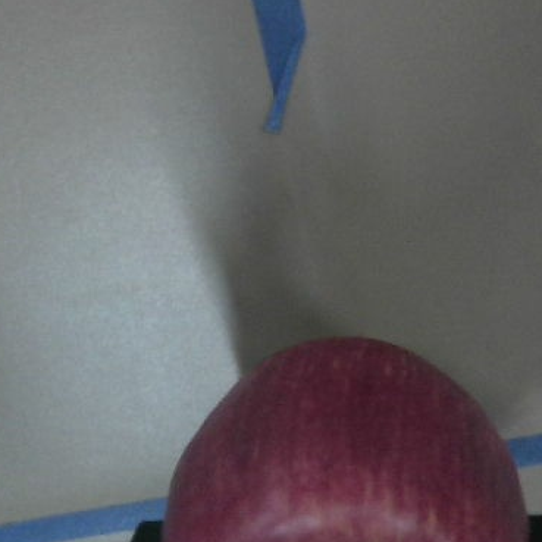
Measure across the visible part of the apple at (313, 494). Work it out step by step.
Real size ≈ 6.4 cm
Edge pixels: (169, 494), (520, 494)
Size in the image = 520 − 169 = 351 px
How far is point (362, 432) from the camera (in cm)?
11.6
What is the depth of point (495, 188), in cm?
15.7
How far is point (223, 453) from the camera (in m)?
0.122
